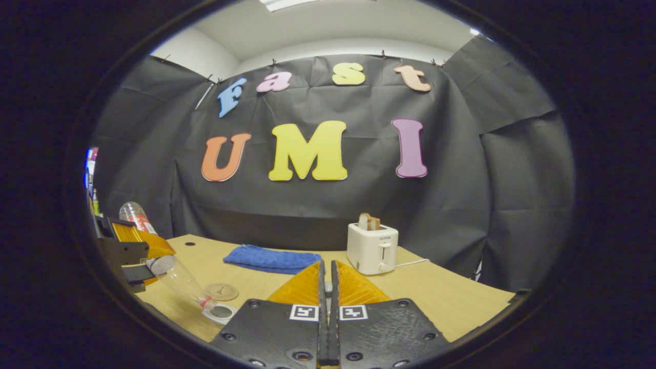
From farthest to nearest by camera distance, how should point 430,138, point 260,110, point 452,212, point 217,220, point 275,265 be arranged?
1. point 260,110
2. point 217,220
3. point 430,138
4. point 452,212
5. point 275,265

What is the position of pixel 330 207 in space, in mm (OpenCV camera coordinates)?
(5, 86, 651)

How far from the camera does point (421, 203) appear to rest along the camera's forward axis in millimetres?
603

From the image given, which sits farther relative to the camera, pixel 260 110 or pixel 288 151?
pixel 260 110

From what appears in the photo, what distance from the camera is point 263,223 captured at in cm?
65.6

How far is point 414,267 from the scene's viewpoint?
1.430ft

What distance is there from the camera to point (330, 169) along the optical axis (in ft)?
2.202

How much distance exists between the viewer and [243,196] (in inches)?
26.32

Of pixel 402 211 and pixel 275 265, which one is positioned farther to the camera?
pixel 402 211

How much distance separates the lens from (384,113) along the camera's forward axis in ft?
2.224

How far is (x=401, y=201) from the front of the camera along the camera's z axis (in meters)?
0.625

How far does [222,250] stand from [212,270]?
19.8cm

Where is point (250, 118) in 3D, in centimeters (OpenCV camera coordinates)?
(-43.7, -43.8, 76.7)

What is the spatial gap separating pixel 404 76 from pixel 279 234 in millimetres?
1161

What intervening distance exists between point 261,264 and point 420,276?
50.0 centimetres

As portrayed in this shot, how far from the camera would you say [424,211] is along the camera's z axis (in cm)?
59.8

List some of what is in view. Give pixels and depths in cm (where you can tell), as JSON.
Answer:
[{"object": "bottle", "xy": [179, 279]}, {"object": "coaster", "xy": [220, 291], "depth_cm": 26.3}, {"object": "folded blue cloth", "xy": [271, 259], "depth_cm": 49.9}, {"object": "white toaster", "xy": [372, 248], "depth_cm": 42.5}]

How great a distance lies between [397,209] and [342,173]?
28.3 centimetres
